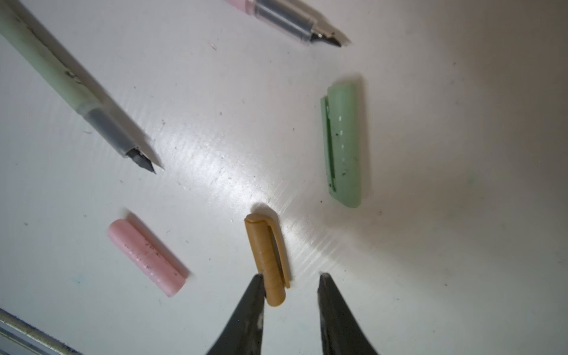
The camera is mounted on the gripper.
A speaker who always confuses left and right asks for 'the right one' of the pink pen located at (279, 12) and the pink cap located at (131, 242) in this picture. Which do they actually want, the pink pen located at (279, 12) or the pink cap located at (131, 242)? -> the pink cap
Reading the image from its top edge downward, does the pink cap located at (131, 242) come before the green cap located at (340, 101)? -> no
Suppose the pink pen located at (279, 12) slid a tiny bit right within the picture. Would its on-screen distance from the pink cap located at (131, 242) grow? -> yes
Suppose the gripper picks items starting from the bottom of the frame and working up. Which of the pink pen located at (279, 12) or the green cap located at (340, 101) does it pick second? -> the pink pen
